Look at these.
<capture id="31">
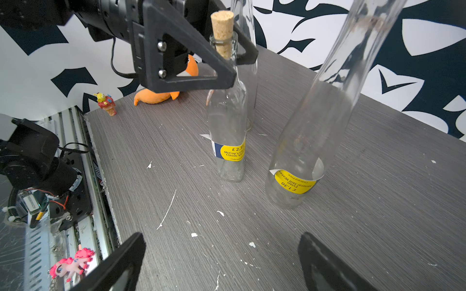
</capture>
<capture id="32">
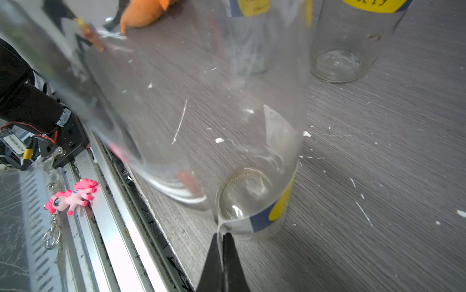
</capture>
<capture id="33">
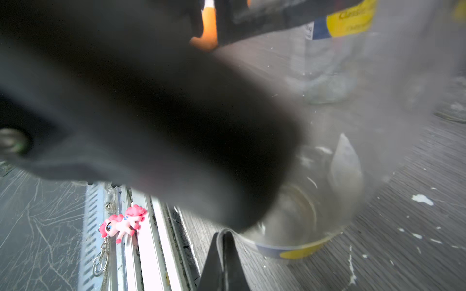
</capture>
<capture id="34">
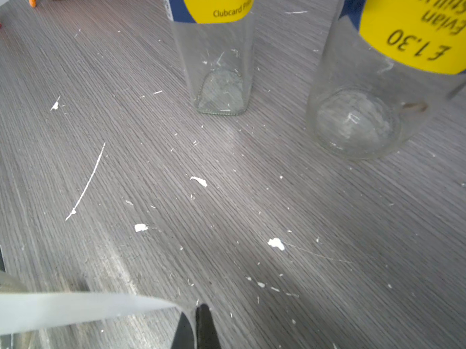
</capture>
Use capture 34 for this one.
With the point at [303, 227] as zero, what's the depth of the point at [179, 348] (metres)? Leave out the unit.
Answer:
-0.101
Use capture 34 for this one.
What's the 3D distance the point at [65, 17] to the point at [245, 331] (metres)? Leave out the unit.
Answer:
0.445
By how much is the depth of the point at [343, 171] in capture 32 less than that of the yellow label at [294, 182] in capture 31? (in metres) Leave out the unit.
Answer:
0.058
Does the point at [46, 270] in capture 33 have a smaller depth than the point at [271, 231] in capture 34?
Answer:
No
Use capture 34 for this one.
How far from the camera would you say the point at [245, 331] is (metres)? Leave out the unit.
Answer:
0.141
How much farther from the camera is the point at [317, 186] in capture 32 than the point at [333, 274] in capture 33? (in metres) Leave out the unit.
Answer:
0.039
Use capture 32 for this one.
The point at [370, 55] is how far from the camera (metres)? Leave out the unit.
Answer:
0.162
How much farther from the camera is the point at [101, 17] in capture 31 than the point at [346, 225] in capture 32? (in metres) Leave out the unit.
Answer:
0.023
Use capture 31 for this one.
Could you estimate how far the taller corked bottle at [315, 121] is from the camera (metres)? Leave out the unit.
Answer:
0.164
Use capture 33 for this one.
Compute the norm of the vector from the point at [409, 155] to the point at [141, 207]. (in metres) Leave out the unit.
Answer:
0.300
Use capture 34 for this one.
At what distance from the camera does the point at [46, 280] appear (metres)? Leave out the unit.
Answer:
0.157
